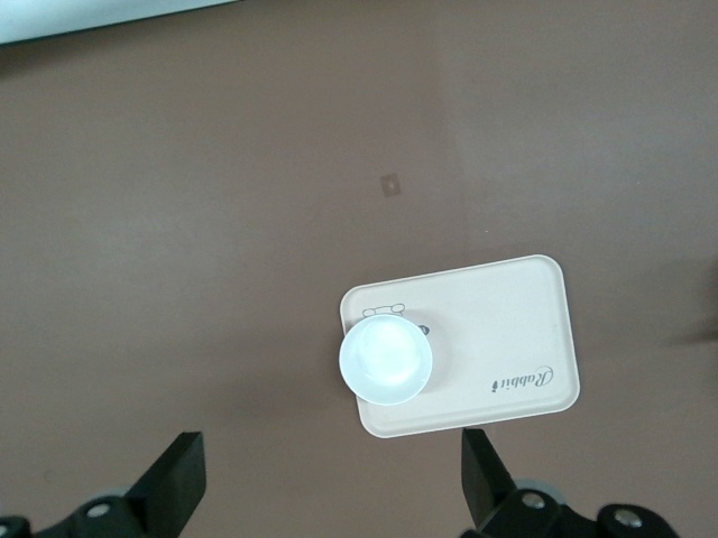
The white bowl at x=387, y=359 sideways from the fingers: how far (mm)? Digits only. Count right as positive.
Answer: 44
If we only count the gripper's forward direction, how far is the white bowl at x=387, y=359 from the fingertips (mm)? Digits only.
Answer: 428
